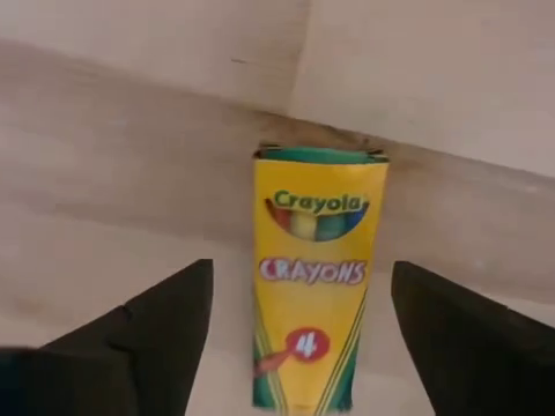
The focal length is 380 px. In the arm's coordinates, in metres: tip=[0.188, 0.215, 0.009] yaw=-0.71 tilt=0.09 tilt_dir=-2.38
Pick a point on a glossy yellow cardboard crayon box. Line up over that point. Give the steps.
Glossy yellow cardboard crayon box: at (312, 283)
Spot straight below the gripper: (310, 274)
Gap right in the image ≈ 0.000 m
Gap up in the image ≈ 0.001 m
Image right, in the arm's axes = (cos(yaw), sin(yaw)) = (cos(-0.71), sin(-0.71)) = (0.758, -0.652)
Image up, in the arm's axes = (-sin(yaw), cos(yaw)) = (0.652, 0.758)
Move = gap right * image right + gap up * image up = 0.000 * (0.758, -0.652) + 0.001 * (0.652, 0.758) = (0.001, 0.001) m
Target = tip + move = (0.188, 0.215) + (0.001, 0.001) = (0.189, 0.216) m
Length of the move = sqrt(0.001^2 + 0.001^2) = 0.001 m
Lined up before the move (within 0.02 m)? 0.001 < 0.02, so yes
